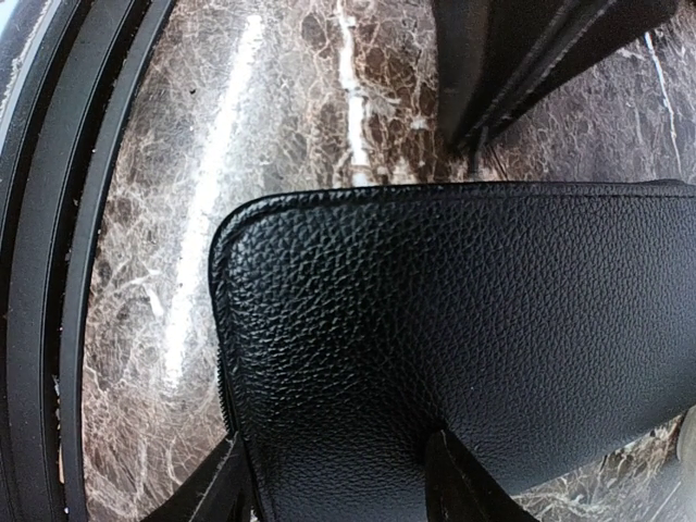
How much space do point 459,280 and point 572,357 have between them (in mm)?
50

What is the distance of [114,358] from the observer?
110 millimetres

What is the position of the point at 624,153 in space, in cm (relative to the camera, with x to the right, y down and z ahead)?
(12.6, -4.8, 12.6)

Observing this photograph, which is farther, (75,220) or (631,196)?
(75,220)

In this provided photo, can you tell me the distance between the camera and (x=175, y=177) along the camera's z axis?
111 millimetres

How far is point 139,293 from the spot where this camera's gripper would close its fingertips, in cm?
8.0

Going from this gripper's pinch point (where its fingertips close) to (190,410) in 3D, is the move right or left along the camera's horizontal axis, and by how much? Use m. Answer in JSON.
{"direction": "left", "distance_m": 0.050}

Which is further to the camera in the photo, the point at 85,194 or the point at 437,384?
the point at 85,194

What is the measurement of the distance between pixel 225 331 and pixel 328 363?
0.024 metres

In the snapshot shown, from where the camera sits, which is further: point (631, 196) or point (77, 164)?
point (77, 164)

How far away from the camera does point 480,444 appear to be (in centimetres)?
9.3

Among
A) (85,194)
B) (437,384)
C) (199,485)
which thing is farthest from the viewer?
(85,194)

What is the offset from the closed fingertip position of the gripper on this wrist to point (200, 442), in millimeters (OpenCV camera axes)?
(-48, 11, 20)

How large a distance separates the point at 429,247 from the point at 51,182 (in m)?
0.130

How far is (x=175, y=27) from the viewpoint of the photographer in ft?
0.358

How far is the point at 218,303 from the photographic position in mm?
76

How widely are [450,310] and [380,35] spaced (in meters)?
0.098

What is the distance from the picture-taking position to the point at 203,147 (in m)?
0.112

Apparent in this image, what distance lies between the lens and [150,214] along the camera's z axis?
0.111m

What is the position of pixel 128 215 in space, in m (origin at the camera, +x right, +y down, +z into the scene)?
(-0.069, -0.015, 0.110)

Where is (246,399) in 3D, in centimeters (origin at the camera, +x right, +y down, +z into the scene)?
(-2.1, 3.2, 8.1)

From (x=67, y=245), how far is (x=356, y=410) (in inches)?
4.42

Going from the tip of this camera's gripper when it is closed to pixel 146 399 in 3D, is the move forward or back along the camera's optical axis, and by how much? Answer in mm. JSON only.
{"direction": "forward", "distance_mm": 18}

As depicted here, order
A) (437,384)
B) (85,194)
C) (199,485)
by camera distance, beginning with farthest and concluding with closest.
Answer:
1. (85,194)
2. (437,384)
3. (199,485)

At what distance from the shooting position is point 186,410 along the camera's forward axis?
11.3 cm

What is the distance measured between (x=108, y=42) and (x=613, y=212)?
0.182 metres

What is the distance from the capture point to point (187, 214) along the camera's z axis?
0.367 ft
